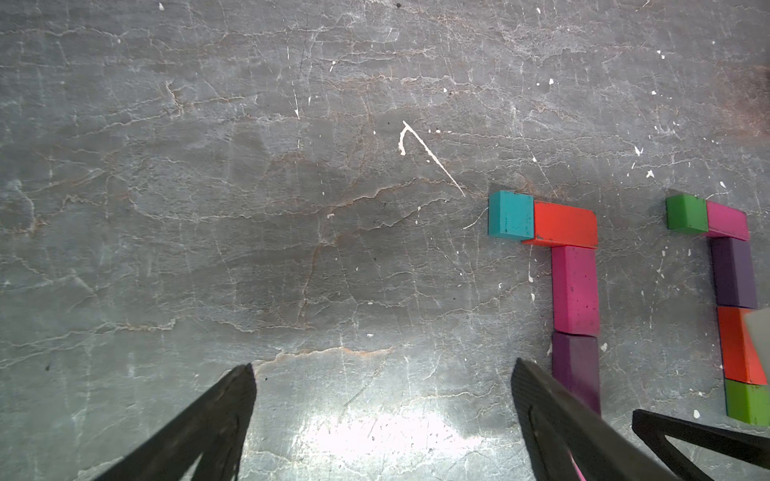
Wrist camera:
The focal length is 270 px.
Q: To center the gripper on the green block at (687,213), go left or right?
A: right
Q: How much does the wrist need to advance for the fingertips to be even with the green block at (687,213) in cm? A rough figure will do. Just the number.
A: 16
